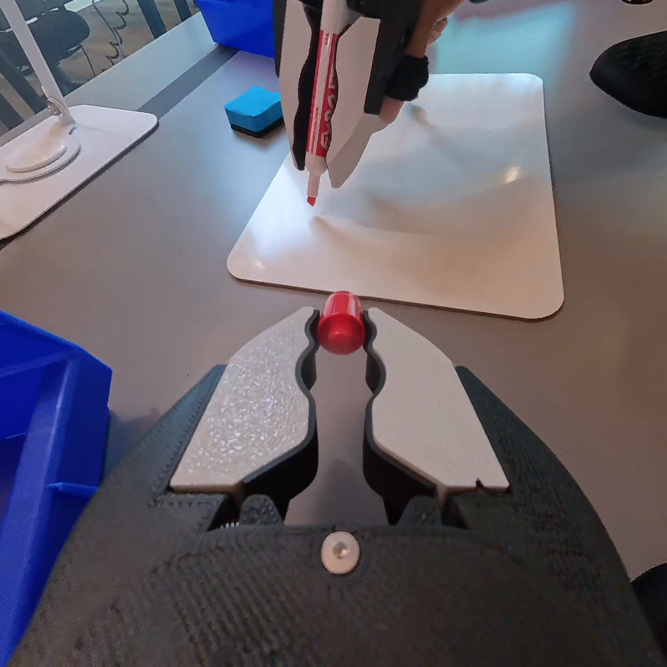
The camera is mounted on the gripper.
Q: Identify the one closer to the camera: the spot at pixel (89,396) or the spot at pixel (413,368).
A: the spot at pixel (413,368)
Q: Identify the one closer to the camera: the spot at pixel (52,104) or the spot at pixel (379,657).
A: the spot at pixel (379,657)
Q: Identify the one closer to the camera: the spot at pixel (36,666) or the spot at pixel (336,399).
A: the spot at pixel (36,666)
